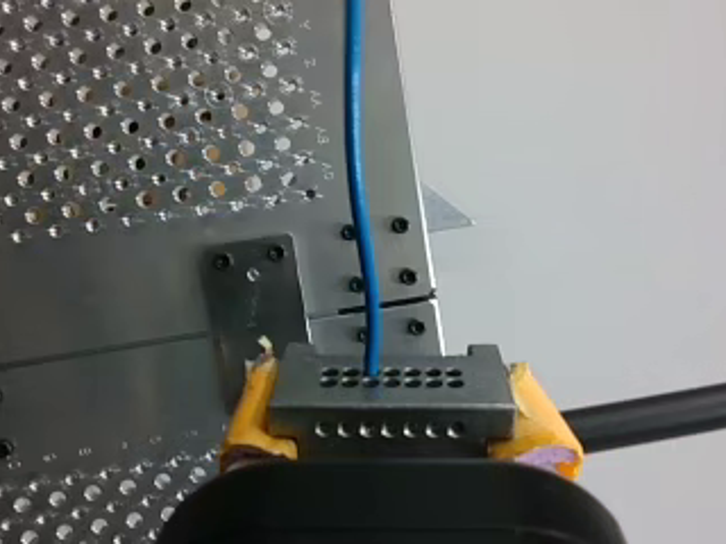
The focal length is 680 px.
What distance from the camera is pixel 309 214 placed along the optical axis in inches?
15.35

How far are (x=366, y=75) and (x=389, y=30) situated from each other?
0.028 m

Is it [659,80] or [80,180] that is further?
[659,80]

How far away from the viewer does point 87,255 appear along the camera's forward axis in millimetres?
385

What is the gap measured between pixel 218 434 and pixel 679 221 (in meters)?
0.311

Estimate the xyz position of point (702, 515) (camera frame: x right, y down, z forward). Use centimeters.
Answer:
(22.0, 15.9, 43.6)

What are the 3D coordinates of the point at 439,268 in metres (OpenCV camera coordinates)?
(0.047, -0.002, 0.420)

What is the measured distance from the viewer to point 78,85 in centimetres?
37.9

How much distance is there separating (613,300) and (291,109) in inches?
9.12

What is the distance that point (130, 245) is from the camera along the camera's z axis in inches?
15.20

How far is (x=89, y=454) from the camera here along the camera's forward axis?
392 mm

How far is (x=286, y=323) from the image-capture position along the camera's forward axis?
390 millimetres

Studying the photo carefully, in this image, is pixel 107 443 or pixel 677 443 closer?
pixel 107 443

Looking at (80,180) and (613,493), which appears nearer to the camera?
(80,180)

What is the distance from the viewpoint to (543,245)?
422 mm

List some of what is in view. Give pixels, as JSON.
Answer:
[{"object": "grey connector", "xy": [391, 393]}]

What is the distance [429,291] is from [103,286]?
18.4 centimetres

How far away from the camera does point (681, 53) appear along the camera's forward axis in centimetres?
41.5
